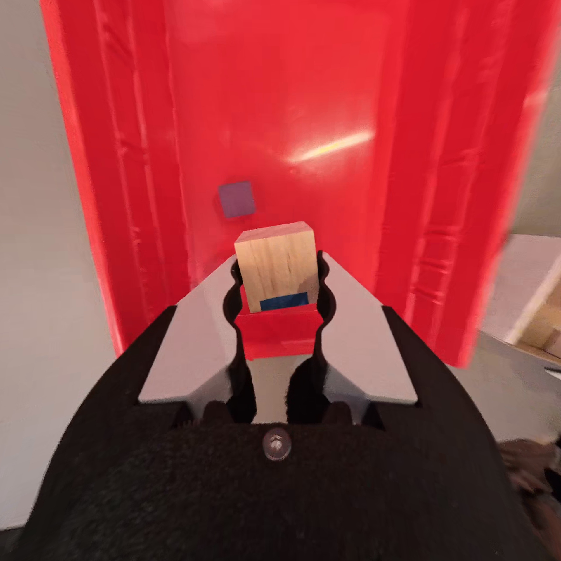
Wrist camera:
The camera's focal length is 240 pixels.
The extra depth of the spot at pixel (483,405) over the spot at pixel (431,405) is 26 centimetres.
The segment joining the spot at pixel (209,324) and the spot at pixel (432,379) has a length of 7 centimetres.
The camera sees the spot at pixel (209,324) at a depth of 8 centimetres.
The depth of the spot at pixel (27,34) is 16 centimetres.
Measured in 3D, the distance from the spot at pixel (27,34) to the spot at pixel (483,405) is 58 centimetres.
